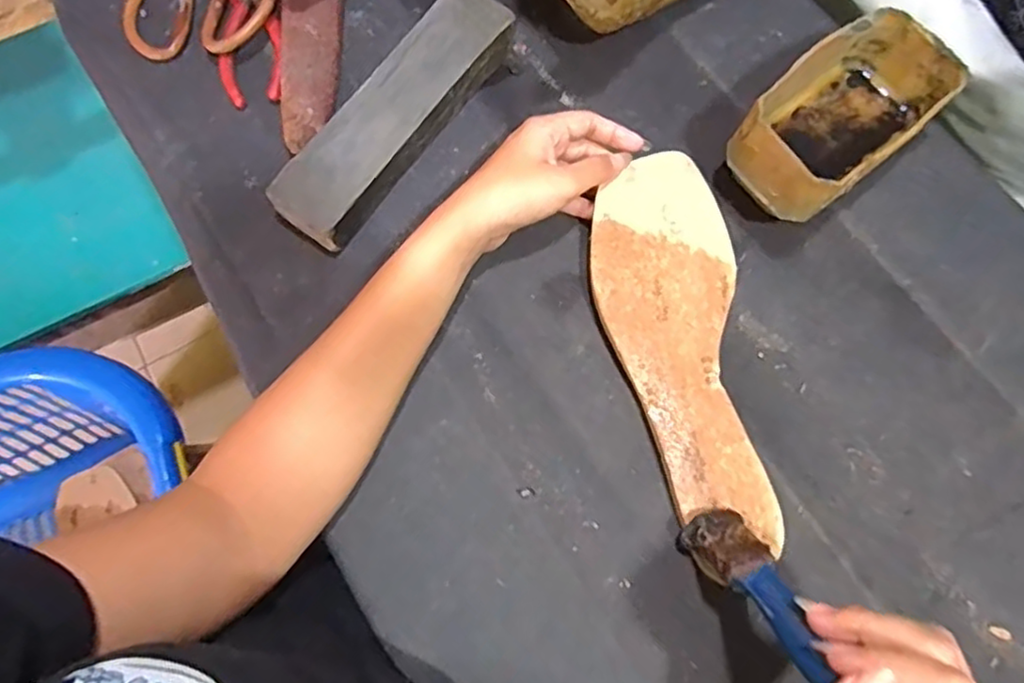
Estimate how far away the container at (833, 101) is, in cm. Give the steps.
Edge pixels: (746, 192), (930, 31)
Physical size ≈ 15.1 cm
Apparent size = √((930 - 746)² + (192 - 31)²) = 244 px
Focal length ≈ 670 px
Distance = focal length × physical size / apparent size = 670 × 15.1 / 244 = 41.5 cm
